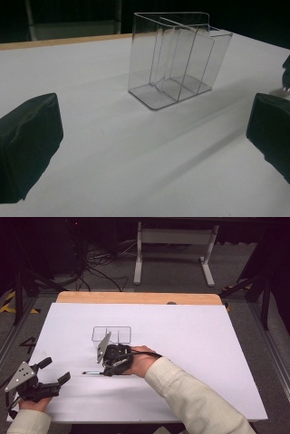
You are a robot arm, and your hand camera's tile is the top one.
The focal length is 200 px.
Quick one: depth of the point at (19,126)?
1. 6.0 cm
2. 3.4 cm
1.

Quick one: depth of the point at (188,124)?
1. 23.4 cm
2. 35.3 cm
1.

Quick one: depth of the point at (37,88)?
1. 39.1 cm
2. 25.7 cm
2.

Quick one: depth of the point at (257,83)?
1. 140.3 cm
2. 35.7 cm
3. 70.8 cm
2.

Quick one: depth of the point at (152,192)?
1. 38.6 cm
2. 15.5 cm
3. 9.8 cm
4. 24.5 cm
2.

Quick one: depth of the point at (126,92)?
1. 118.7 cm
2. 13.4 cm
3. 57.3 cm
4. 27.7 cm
4.

